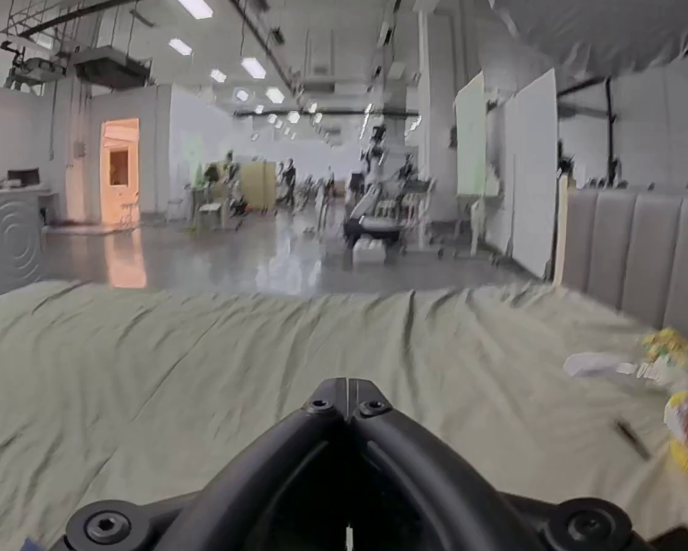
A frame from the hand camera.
Checking: how far is the spot at pixel x=410, y=99 from my camera right now (m)? No need to be exact.
6.8m, roughly.
How far from the camera would you say the spot at pixel x=76, y=288 is (m)? No need to be exact.
I'd say 1.0m.
What's the z-distance of the spot at pixel x=76, y=360 from the camera (m)? No need to be exact.
0.6m, roughly.
